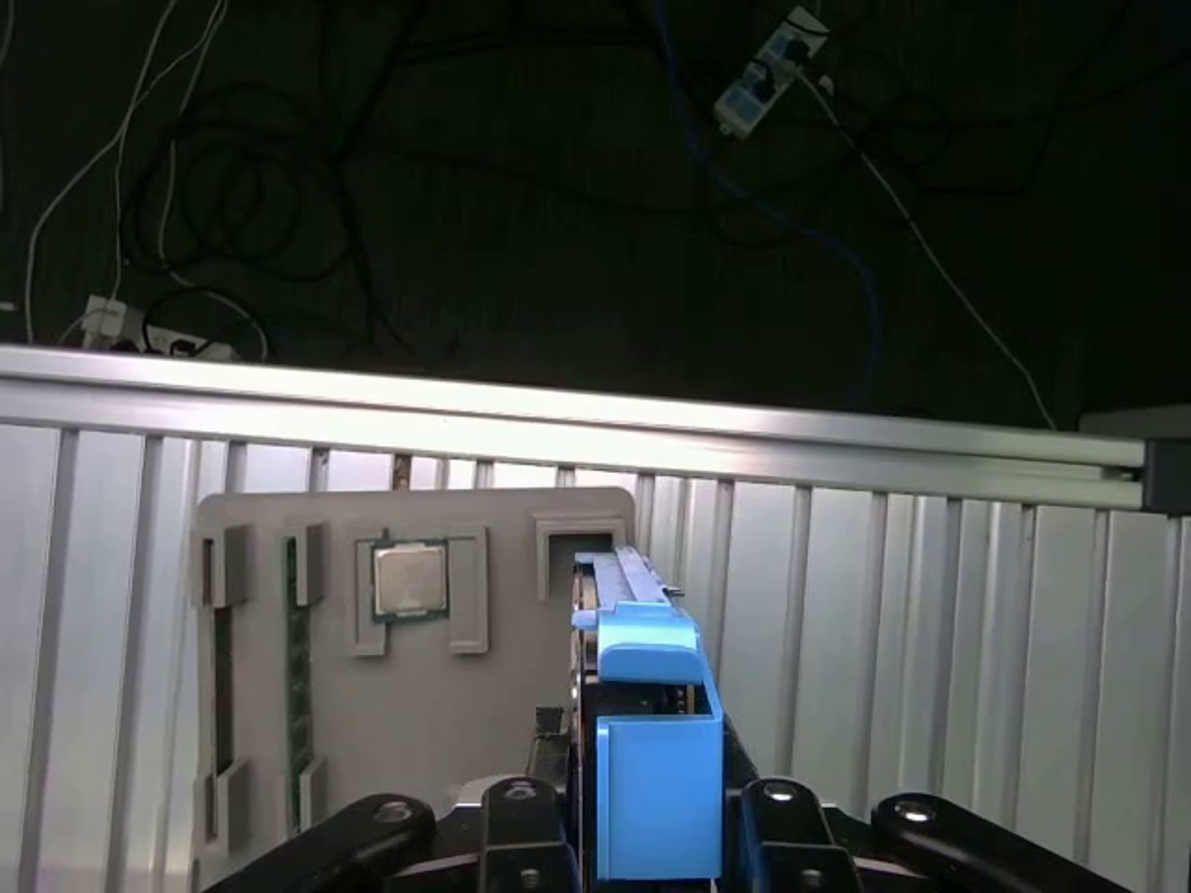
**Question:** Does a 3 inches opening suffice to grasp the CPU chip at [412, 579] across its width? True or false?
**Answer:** true

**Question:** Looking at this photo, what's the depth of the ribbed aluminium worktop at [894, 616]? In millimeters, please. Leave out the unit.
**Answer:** 373

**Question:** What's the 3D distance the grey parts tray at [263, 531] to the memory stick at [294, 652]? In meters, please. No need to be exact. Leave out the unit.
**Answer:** 0.06

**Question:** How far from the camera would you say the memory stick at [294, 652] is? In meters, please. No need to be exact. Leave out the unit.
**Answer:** 0.33

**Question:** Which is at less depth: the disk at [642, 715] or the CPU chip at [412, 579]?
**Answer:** disk

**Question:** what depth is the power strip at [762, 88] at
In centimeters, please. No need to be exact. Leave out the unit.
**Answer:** 121

